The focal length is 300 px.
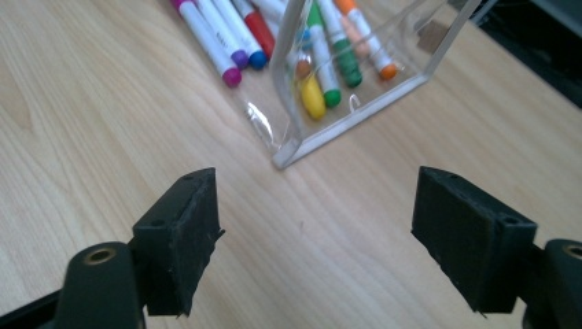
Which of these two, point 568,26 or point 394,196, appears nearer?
point 394,196

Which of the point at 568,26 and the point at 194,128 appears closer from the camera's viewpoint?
the point at 194,128

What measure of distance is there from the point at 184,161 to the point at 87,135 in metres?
0.07

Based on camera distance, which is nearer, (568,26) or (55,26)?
(55,26)

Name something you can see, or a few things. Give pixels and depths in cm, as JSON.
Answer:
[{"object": "markers", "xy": [323, 62], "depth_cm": 26.7}]

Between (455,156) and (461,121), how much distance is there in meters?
0.05

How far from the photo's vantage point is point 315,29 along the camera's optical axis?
28.2 cm

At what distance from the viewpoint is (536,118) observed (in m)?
0.33

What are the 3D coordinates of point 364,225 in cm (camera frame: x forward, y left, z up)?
(21.7, -5.4, -4.4)

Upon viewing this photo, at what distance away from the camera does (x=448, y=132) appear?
28.6 cm

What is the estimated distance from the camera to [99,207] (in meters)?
0.18

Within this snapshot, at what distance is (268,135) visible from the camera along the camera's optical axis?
0.760 feet

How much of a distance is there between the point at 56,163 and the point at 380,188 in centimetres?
22.3

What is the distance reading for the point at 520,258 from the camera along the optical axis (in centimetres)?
6.4

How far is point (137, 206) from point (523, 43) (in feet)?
7.47

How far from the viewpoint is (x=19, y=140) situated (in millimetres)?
184

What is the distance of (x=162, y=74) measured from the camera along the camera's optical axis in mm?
233

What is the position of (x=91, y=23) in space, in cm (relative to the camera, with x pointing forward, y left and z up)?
(23.7, 16.0, 11.4)
